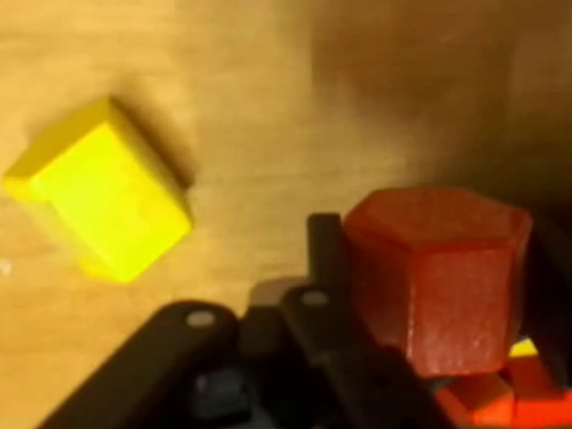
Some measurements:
* **real distance the spot at (x=216, y=413) to the spot at (x=45, y=401):** 0.20 meters
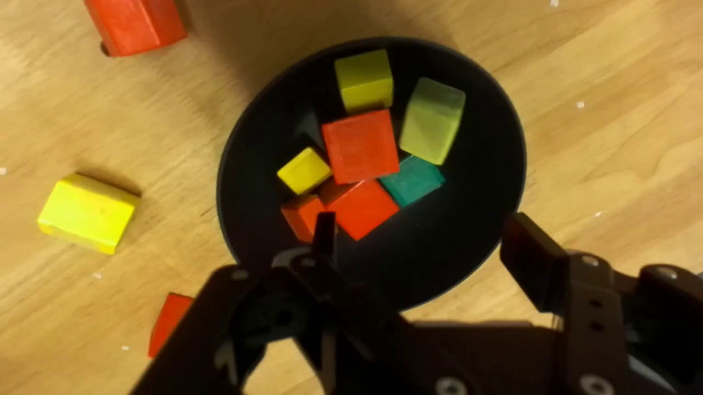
* **real distance the spot at (x=606, y=31) to the spot at (x=172, y=224):** 0.32 meters
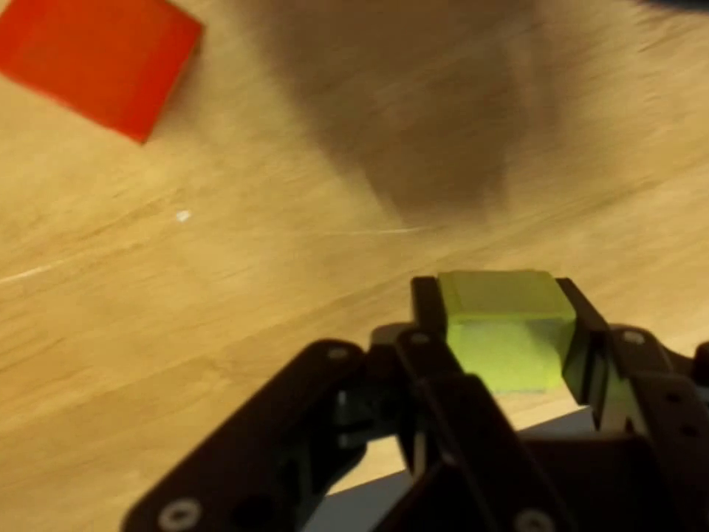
* **real distance the spot at (x=543, y=58) to the spot at (x=266, y=489):** 0.16 meters
